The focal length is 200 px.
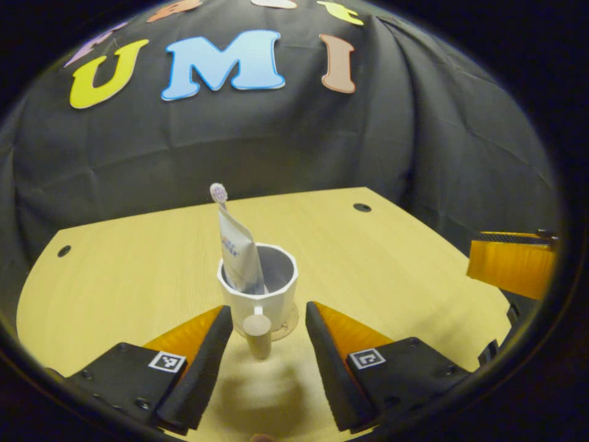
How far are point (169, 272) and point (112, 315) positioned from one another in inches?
5.44

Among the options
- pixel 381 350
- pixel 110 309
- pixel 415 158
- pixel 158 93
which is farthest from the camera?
pixel 415 158

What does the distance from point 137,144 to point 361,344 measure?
2.180 feet

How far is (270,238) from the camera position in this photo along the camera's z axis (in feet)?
1.226

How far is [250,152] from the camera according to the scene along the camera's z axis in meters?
0.544

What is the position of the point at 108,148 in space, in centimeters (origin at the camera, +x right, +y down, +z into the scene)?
(-53.9, -26.3, 35.0)

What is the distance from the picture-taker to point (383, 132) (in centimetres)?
55.8

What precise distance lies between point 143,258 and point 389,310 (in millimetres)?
440

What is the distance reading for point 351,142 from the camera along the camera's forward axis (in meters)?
0.591

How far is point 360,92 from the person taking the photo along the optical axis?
48.2 cm

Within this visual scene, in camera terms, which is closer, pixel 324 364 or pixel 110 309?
pixel 324 364

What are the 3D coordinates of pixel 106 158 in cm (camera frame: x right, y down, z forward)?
(-55.8, -23.2, 36.1)

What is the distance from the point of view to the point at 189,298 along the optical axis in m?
0.232

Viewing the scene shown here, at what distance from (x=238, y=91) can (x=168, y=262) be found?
0.526 m

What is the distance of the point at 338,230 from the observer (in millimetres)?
417

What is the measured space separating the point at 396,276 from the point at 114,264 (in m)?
0.533

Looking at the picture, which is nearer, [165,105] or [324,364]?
[324,364]

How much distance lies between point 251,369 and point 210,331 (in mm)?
131

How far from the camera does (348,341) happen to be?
0.085 metres

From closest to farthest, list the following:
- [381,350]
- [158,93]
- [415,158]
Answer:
1. [381,350]
2. [158,93]
3. [415,158]

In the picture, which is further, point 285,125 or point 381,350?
point 285,125

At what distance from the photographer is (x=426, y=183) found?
24.52 inches

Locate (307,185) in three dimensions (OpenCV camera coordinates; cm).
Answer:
(4.9, -14.2, 67.7)
